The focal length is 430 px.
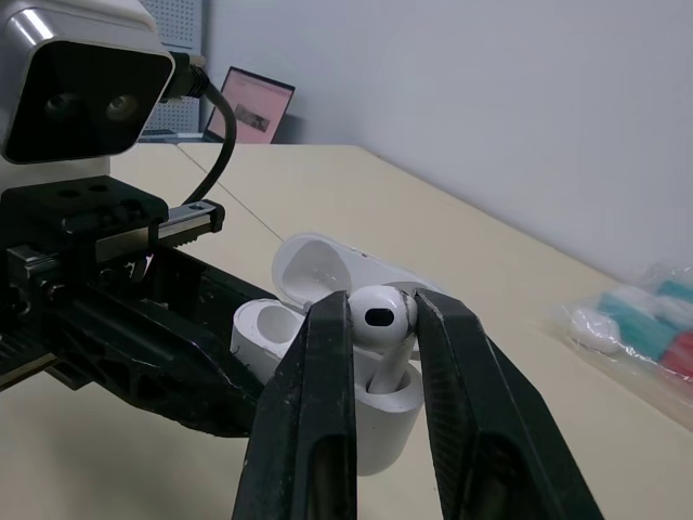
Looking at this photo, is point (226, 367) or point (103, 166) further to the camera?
point (103, 166)

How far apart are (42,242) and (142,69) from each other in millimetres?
53

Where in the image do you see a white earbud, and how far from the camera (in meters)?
(381,316), 0.092 meters

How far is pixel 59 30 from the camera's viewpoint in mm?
91

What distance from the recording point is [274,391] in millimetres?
67

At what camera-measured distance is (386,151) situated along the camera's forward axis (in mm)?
874

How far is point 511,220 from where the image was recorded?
2.391 ft

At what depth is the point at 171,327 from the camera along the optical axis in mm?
101

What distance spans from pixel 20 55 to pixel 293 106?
98.1cm

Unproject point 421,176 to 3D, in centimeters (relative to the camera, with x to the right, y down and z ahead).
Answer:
(14.5, -17.0, 83.3)

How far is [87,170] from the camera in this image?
0.442ft

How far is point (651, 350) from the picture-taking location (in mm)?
416

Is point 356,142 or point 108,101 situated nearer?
point 108,101

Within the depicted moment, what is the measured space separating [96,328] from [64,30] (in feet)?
0.224

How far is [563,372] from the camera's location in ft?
1.228

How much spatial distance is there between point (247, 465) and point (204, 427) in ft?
0.153

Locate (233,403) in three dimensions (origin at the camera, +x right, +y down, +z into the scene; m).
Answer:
(-0.026, 0.031, 0.094)
